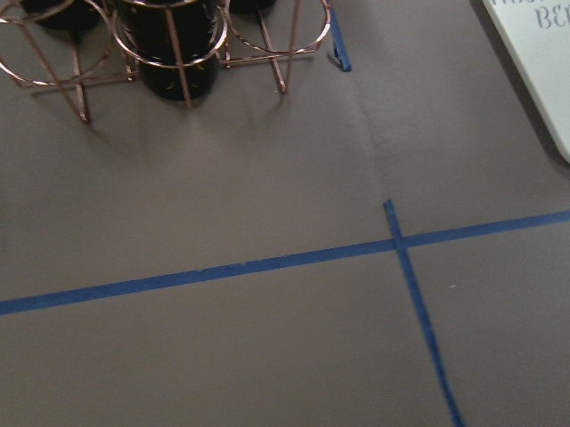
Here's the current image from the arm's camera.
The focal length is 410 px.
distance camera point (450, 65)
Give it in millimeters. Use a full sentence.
The estimated depth of point (450, 65) from the camera is 425 millimeters.
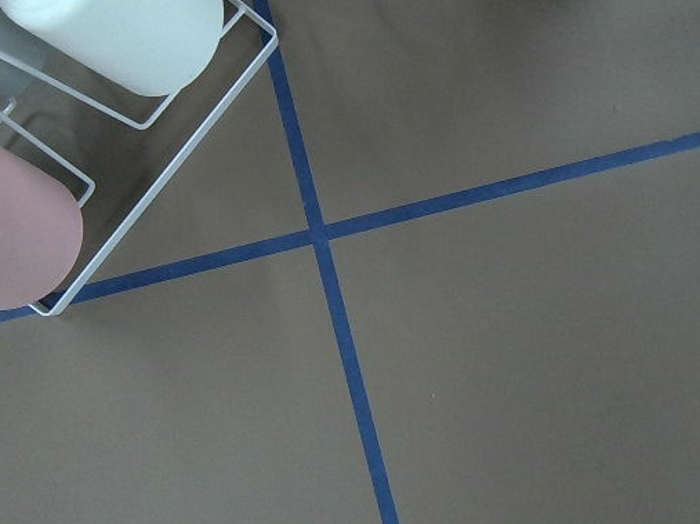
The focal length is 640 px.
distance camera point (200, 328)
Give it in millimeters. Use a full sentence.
The estimated depth of point (200, 328) from the camera is 412 millimeters.
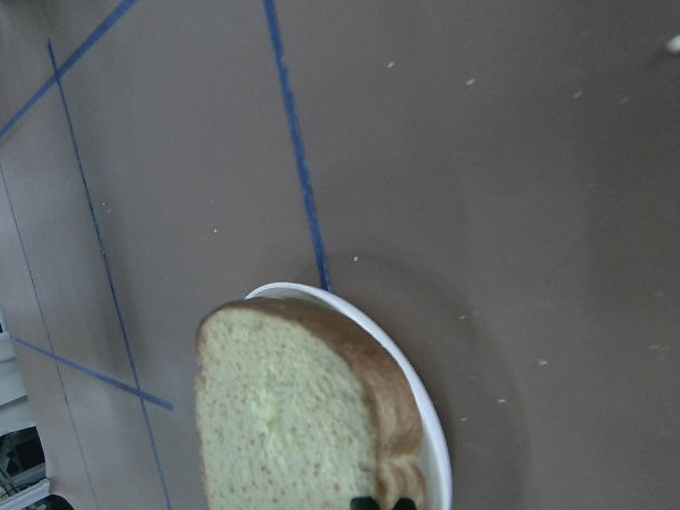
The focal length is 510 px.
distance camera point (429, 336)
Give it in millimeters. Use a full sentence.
The estimated depth of point (429, 336) from the camera is 282 millimeters.
